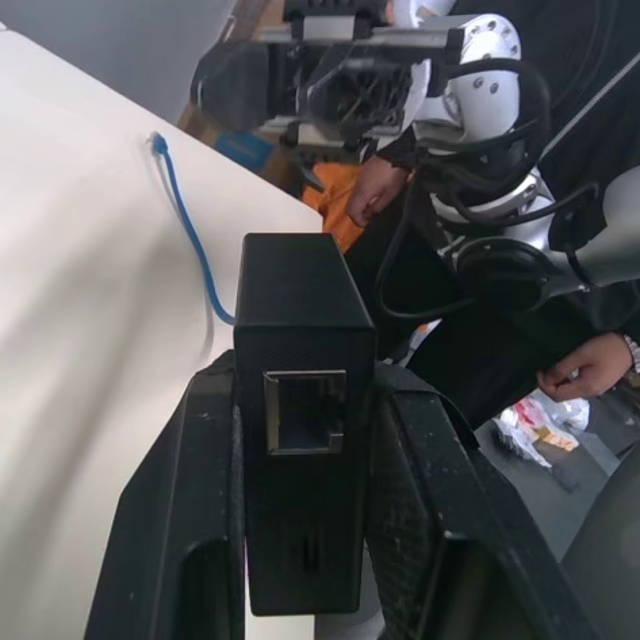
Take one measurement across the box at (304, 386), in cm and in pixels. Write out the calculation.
Physical size ~ 7.3 cm
Edge pixels: (304, 234), (304, 613)
Size in pixels = 613 - 234 = 379 px
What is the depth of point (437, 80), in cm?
20.4
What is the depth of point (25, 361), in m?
0.23
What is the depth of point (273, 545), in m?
0.09
